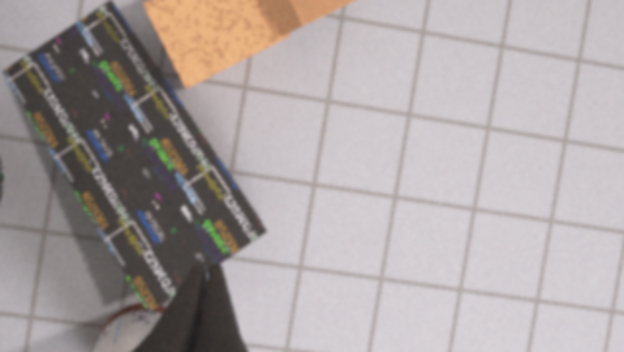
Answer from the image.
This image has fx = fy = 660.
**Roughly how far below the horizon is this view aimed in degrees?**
77°.

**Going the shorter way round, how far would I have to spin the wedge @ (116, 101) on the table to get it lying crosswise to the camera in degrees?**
57°.

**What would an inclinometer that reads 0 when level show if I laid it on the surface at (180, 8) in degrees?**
0°.

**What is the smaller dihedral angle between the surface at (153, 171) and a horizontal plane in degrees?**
17°.

